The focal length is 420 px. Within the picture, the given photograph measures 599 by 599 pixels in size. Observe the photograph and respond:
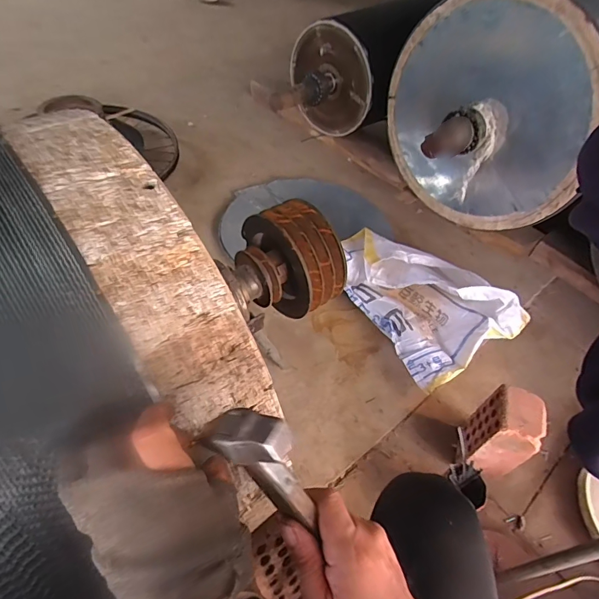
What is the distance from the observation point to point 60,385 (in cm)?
30.7

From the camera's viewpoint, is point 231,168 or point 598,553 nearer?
point 598,553

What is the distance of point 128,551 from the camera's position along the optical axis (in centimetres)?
25.2

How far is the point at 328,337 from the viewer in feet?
3.64

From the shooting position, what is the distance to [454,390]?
104.1 centimetres

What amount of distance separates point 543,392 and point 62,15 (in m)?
2.55

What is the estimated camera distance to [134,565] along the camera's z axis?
249 mm

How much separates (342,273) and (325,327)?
45.4 cm

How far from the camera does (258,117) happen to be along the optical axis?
65.96 inches

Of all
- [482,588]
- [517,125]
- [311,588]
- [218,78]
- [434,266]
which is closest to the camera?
[311,588]

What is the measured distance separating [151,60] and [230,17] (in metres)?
0.54

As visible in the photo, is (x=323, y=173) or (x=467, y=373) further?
(x=323, y=173)

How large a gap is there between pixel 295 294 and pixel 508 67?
0.75 m

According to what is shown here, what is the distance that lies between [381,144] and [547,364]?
85.6cm

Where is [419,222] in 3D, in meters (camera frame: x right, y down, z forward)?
(0.402, -0.258, 1.403)

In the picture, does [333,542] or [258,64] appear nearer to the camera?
[333,542]

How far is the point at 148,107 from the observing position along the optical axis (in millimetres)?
1713

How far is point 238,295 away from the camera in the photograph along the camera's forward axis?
2.074ft

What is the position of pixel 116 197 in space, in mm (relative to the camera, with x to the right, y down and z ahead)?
(-158, -88, 363)

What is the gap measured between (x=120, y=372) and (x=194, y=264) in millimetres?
106

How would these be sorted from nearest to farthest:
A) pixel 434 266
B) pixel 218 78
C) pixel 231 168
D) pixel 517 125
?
pixel 517 125, pixel 434 266, pixel 231 168, pixel 218 78

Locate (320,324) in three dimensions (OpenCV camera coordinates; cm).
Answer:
(5.7, 6.7, 113.2)

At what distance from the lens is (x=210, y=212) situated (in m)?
1.32
